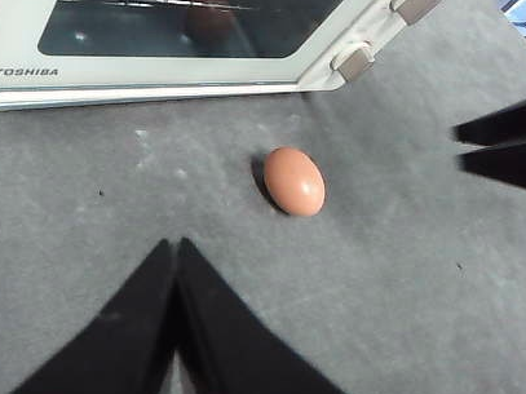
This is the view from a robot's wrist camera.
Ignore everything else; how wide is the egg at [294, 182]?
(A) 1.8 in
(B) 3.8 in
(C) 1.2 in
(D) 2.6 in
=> (A) 1.8 in
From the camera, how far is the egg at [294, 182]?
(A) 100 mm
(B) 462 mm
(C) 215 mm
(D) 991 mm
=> (B) 462 mm
